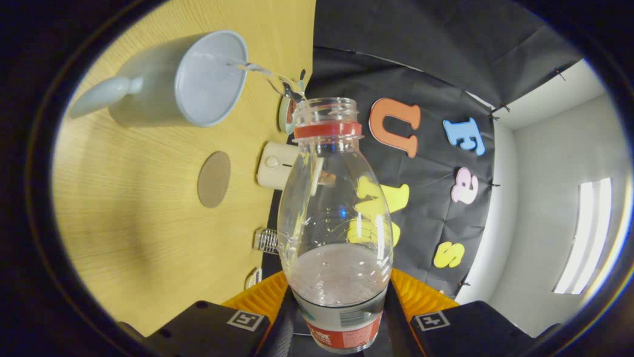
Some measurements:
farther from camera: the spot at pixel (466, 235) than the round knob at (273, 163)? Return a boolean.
true
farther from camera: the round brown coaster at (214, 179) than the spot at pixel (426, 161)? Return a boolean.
false
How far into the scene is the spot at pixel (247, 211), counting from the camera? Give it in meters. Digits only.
0.469
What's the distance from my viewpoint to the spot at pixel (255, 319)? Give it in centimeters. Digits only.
6.3
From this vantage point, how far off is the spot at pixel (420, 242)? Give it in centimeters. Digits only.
94.0
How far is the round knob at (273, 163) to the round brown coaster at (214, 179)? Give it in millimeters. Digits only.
196
